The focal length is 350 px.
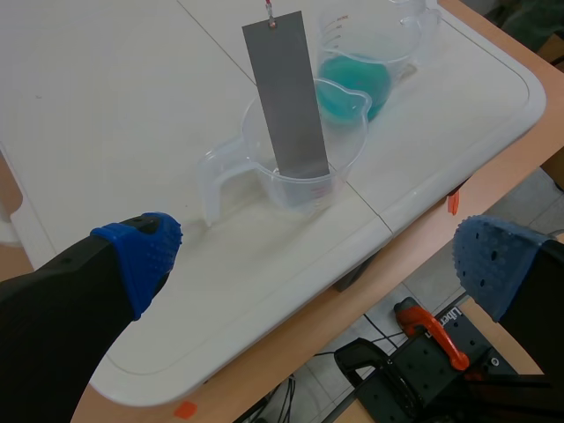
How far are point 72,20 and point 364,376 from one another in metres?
0.591

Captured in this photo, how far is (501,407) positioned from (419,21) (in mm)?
385

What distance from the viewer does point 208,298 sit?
0.929 feet

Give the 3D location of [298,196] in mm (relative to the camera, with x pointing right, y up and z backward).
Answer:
(12, 20, -305)

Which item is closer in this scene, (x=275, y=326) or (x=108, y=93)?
(x=275, y=326)

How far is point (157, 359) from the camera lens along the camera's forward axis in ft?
0.858

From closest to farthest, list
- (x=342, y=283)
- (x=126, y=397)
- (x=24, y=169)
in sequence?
(x=126, y=397), (x=24, y=169), (x=342, y=283)

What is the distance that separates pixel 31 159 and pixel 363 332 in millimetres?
1052

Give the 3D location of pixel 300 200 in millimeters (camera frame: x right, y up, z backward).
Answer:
(14, 16, -309)

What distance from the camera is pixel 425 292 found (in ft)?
3.967

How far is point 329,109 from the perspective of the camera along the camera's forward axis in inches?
13.91

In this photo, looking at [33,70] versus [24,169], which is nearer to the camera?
[24,169]

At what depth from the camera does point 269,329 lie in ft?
0.910

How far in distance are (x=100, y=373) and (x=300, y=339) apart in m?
0.286

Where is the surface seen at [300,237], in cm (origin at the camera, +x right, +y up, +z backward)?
(1.3, -1.7, -30.7)

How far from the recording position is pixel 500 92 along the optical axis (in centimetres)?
38.0

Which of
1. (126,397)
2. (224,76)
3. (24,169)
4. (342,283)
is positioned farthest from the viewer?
(342,283)

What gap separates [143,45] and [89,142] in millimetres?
139

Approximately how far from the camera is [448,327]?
459mm

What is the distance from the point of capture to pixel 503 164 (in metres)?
0.624

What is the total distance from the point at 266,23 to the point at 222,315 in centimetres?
22.0

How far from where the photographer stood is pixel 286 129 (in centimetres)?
27.6

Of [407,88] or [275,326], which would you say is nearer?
[275,326]
